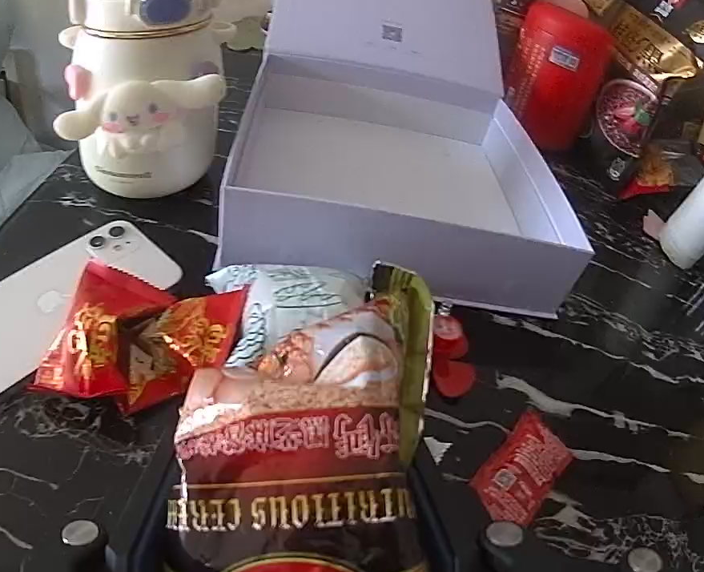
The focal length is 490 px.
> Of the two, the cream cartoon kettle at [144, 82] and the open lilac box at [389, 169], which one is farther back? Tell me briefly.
The open lilac box sits farther back.
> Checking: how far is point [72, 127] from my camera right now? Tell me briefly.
Maybe 23.7 cm.
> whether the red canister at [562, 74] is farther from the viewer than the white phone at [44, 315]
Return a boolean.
true
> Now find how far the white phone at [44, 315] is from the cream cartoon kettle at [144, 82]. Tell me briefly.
Roughly 13.8 cm in a straight line.
